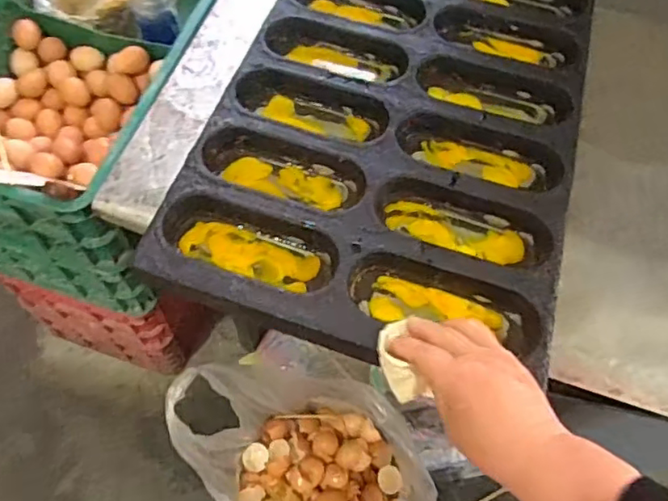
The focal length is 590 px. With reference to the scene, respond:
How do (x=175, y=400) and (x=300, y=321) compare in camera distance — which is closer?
(x=300, y=321)

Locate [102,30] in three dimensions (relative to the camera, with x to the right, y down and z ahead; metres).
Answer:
(-0.381, -0.363, 0.915)

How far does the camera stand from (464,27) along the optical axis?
2.552 feet

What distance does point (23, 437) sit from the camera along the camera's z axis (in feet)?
4.149

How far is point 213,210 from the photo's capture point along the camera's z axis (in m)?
0.626

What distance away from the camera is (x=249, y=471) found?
0.967 m

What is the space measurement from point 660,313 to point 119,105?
0.767 metres

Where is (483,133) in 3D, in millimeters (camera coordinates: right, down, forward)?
(172, -137, 679)

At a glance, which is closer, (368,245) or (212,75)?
(368,245)

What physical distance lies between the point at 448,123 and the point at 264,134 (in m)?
0.214

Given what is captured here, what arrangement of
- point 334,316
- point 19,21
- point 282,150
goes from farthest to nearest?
point 19,21
point 282,150
point 334,316

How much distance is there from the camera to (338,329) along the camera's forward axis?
1.827 ft

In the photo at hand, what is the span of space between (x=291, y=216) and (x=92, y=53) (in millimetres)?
541

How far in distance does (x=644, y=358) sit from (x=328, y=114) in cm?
42.5

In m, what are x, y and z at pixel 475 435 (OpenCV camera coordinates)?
(0.096, 0.124, 0.425)

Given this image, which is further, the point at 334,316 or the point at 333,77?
the point at 333,77

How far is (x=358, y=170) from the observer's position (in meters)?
0.646

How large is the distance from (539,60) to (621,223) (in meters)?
0.238

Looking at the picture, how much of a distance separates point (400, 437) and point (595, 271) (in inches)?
15.06

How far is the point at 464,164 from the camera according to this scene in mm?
690

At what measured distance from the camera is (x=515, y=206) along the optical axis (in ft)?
2.132

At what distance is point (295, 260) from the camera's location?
61.9cm

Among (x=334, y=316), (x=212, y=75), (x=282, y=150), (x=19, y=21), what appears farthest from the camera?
(x=19, y=21)
